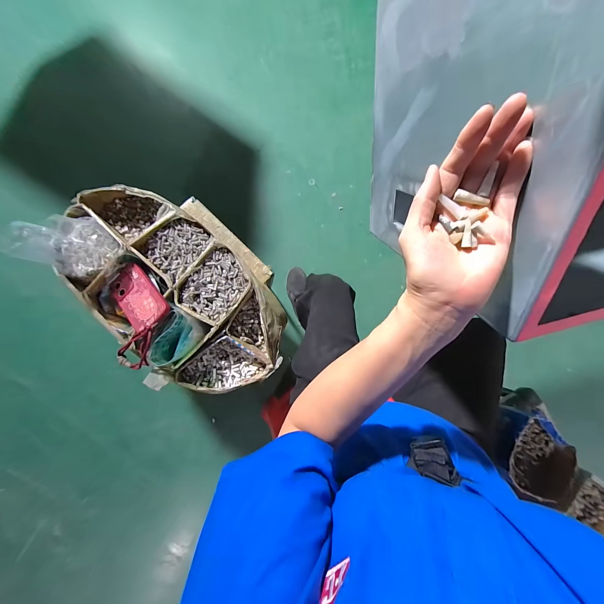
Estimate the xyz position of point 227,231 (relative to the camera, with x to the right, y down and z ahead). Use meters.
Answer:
(-0.204, -0.191, 0.711)

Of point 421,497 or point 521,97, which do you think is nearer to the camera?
point 521,97

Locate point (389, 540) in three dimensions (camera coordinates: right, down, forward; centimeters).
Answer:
(6.1, 16.8, 18.3)

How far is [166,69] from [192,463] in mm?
1826

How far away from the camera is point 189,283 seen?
56.7cm

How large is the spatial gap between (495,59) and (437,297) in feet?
0.626

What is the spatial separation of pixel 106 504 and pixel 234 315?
1.040m

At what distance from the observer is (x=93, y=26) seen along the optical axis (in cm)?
110.4

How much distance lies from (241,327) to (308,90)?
124.5 centimetres

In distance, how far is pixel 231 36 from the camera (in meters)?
1.205

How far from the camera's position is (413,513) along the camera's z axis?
0.664 ft

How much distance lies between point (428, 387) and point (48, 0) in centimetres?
184.8

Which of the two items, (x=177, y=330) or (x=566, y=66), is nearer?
(x=566, y=66)

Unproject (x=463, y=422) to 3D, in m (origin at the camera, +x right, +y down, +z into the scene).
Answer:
(0.309, 0.230, 0.498)

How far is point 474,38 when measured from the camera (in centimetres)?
21.6

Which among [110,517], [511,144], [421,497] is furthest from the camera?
[110,517]

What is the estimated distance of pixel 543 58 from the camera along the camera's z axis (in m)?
0.173

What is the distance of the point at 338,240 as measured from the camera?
1098mm

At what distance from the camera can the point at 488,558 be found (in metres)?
0.168

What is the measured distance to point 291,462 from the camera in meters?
0.249

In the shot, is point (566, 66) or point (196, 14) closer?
point (566, 66)

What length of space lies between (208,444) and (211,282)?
719 millimetres

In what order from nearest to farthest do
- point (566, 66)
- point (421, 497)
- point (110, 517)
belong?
1. point (566, 66)
2. point (421, 497)
3. point (110, 517)
